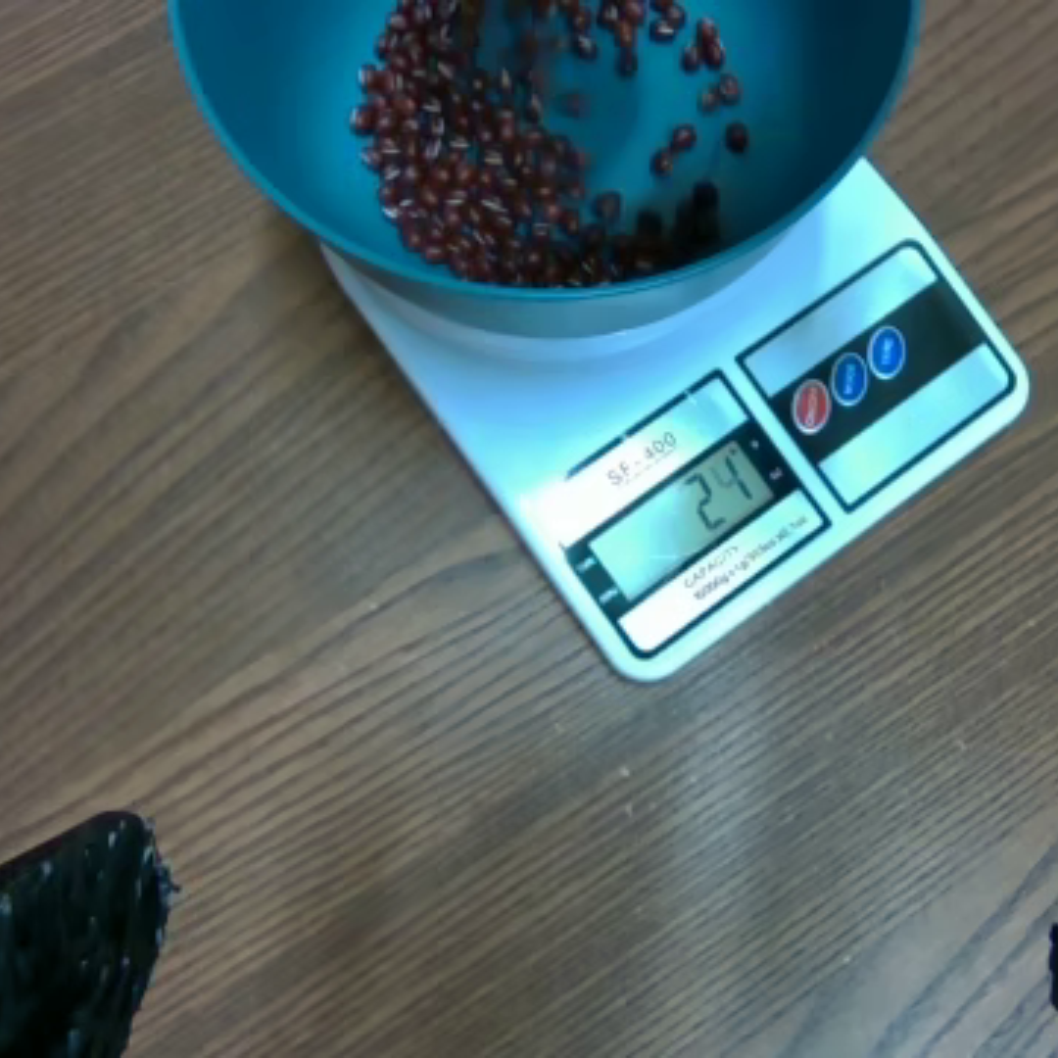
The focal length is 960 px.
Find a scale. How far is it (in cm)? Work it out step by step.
Position in the image: (695, 451)
Edge pixels: (480, 477), (889, 185)
Apparent span = √((889 - 480)² + (477 - 185)²) = 503 px
True span ≈ 15.1 cm
Depth = focal length · true span / apparent span = 960 · 15.1 / 503 = 28.8 cm
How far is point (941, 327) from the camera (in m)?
0.284
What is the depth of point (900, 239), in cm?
28.5
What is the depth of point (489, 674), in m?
0.278
